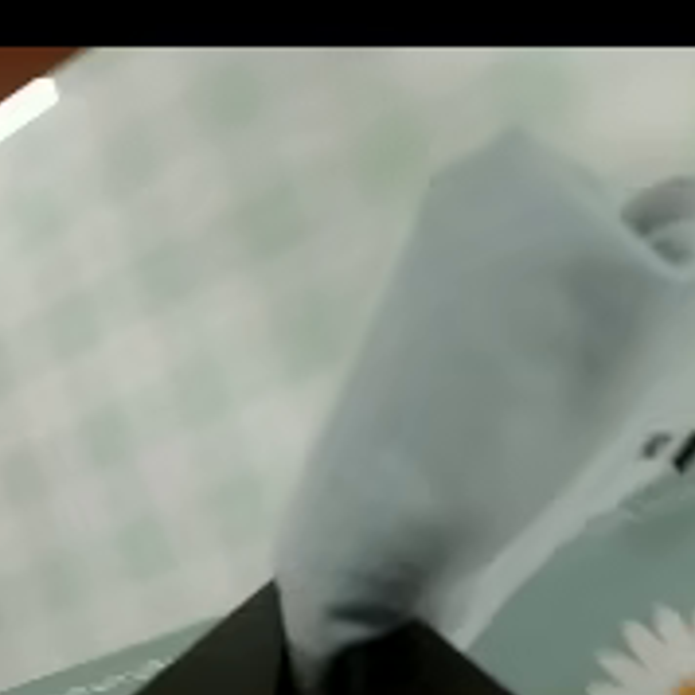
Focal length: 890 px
the surface at (162, 521) depth value:
58 centimetres
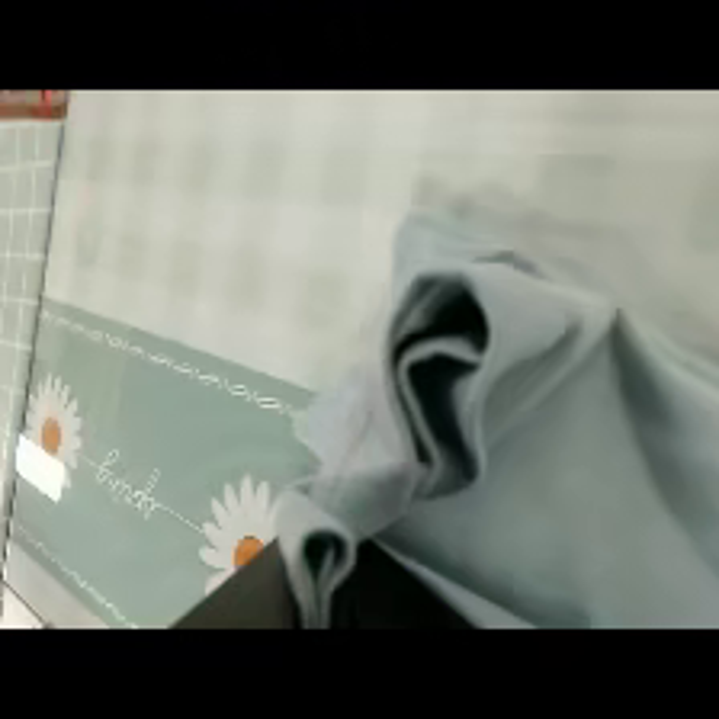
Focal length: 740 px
the surface at (75, 354) depth value:
71 centimetres
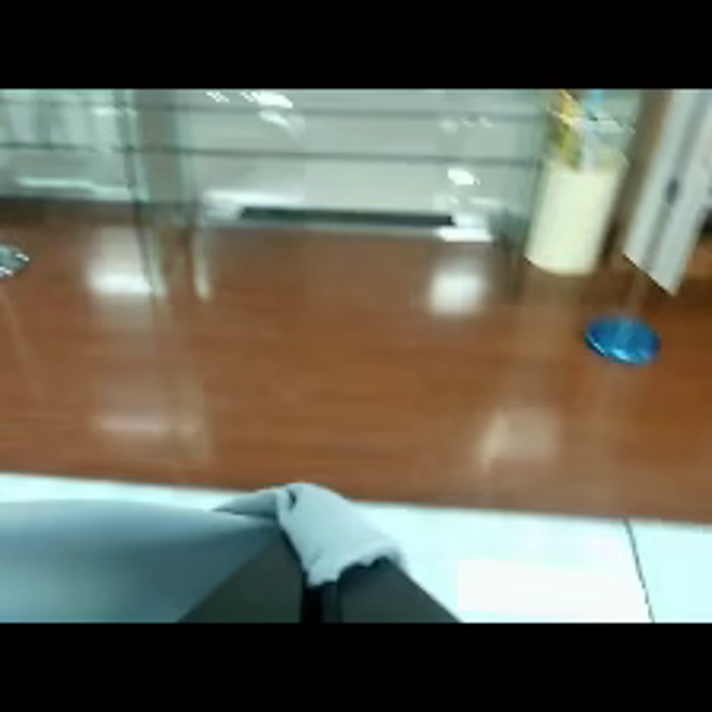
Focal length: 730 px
the surface at (23, 487) depth value:
93 centimetres
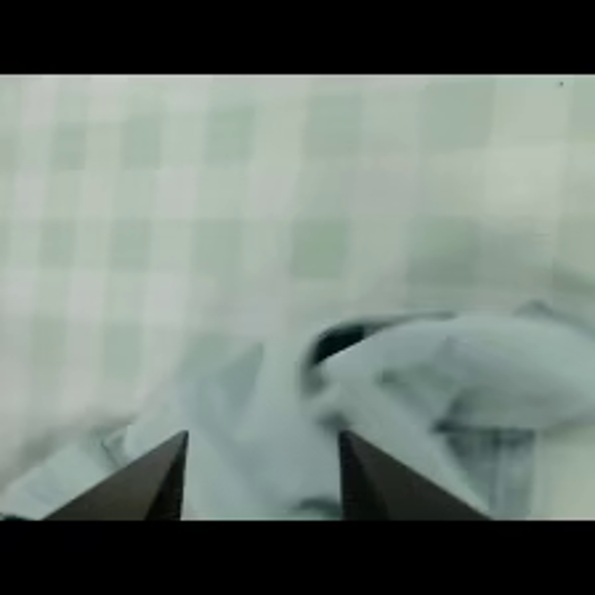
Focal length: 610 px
the surface at (290, 245) depth value:
41 centimetres
